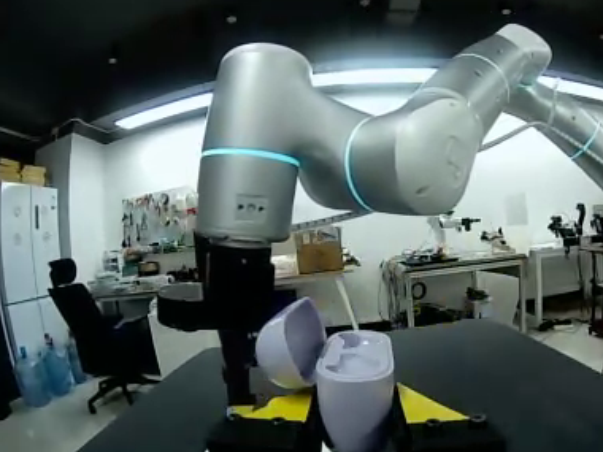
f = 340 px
The estimated depth of the spot at pixel x=153, y=392 from the camera is 1.6 ft.
The estimated depth of the spot at pixel x=364, y=275 from the camera is 10.0 ft.
The estimated depth of the spot at pixel x=143, y=300 from the camera is 10.7 ft.
